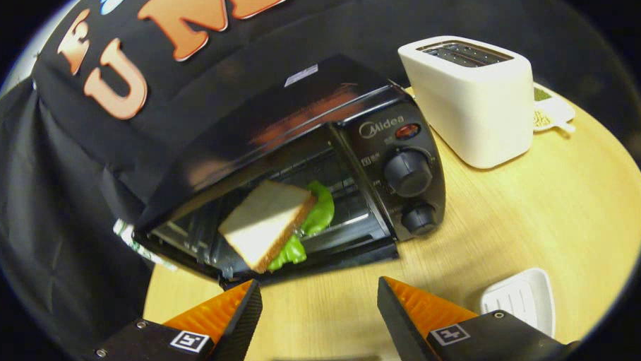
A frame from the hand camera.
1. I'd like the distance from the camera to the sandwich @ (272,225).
21.6cm
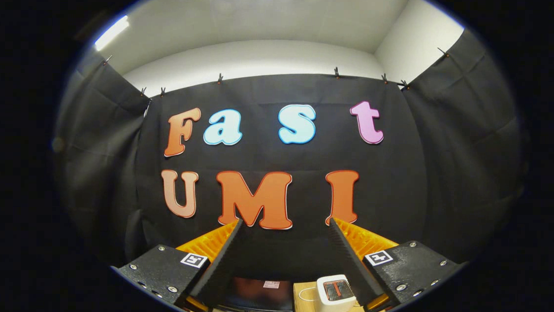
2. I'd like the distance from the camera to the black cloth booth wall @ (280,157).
71.5cm
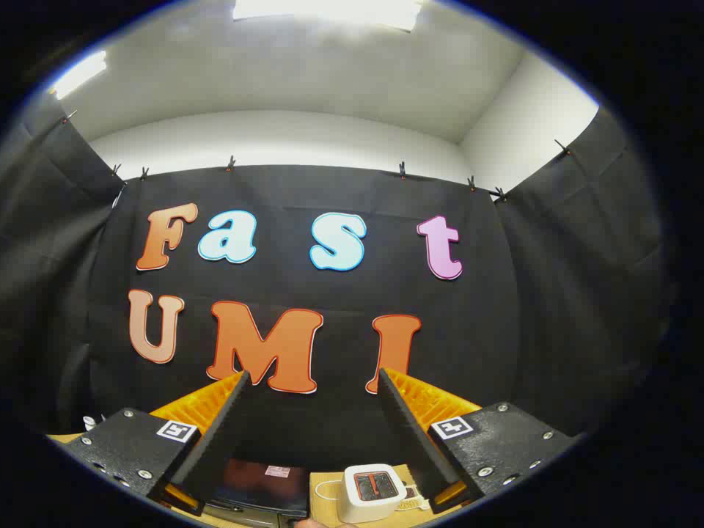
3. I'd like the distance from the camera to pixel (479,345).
69.1cm
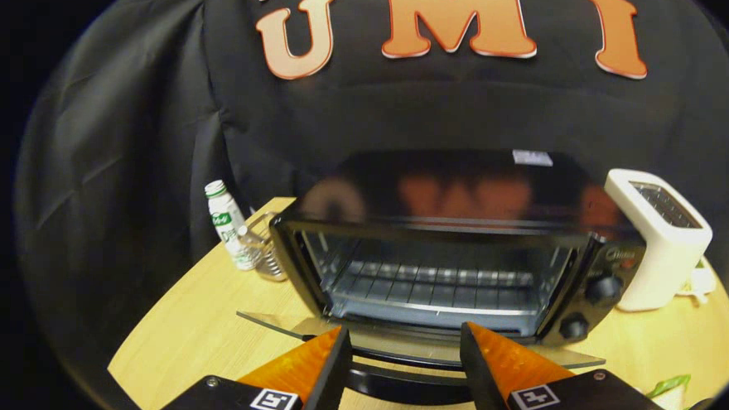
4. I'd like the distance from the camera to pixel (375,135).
68.7cm
